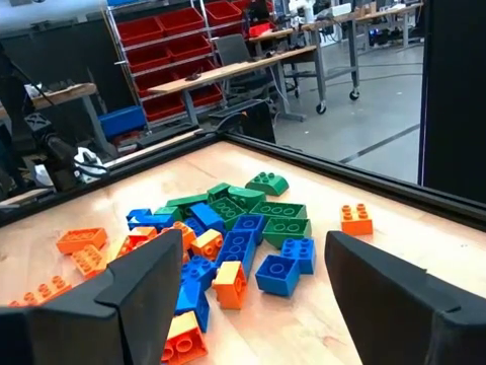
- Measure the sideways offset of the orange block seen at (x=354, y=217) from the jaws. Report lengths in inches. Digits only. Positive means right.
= 5
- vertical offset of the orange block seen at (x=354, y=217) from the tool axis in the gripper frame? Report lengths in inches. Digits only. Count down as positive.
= 4
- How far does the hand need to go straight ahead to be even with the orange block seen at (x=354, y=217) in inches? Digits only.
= 9
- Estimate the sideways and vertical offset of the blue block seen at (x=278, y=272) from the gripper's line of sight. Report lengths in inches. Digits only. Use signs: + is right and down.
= (1, 5)
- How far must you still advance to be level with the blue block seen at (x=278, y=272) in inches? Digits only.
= 6
